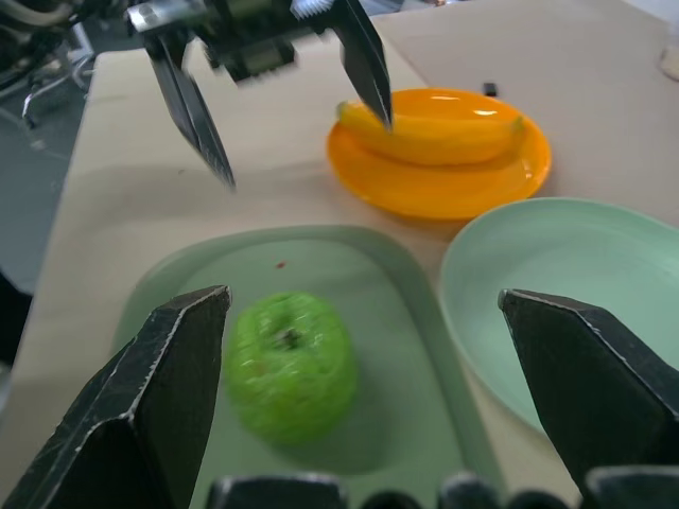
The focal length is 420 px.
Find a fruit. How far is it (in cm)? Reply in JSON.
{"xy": [289, 360], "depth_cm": 18.5}
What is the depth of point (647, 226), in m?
0.296
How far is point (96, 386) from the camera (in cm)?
6.0
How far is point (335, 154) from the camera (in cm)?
36.7
